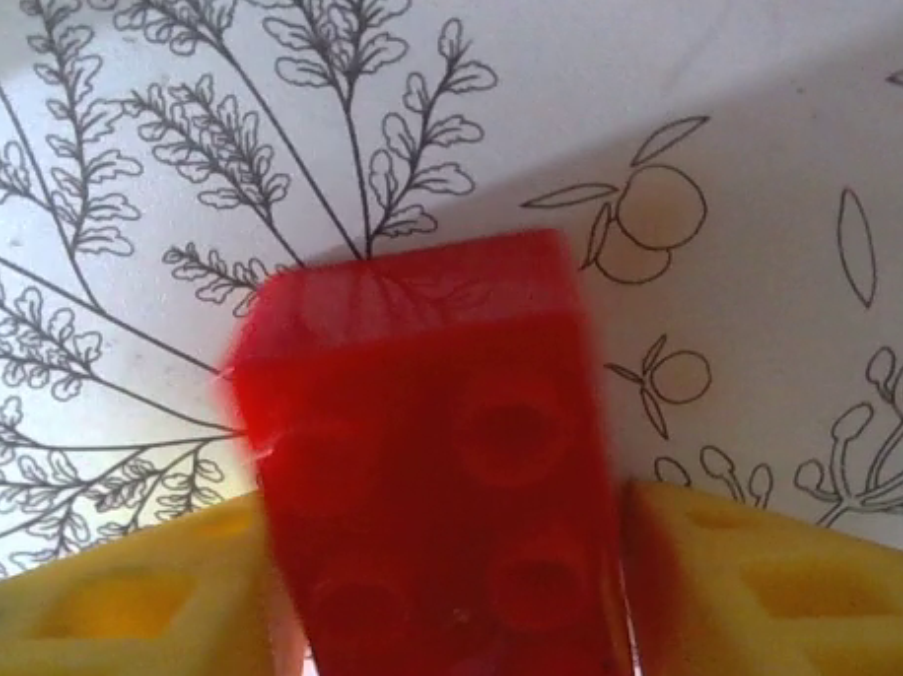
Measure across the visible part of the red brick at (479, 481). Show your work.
Physical size ≈ 3.2 cm
Endpoints: (266, 516), (605, 461)
Apparent size = √((605 - 266)² + (516 - 461)²) = 343 px
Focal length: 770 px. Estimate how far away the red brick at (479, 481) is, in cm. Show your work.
Depth = focal length × physical size / apparent size = 770 × 3.2 / 343 = 7.2 cm
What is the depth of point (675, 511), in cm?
8.0
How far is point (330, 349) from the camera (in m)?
0.066
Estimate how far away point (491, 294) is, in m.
0.069
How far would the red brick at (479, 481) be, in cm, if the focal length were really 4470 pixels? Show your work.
Depth = focal length × physical size / apparent size = 4470 × 3.2 / 343 = 41.7 cm
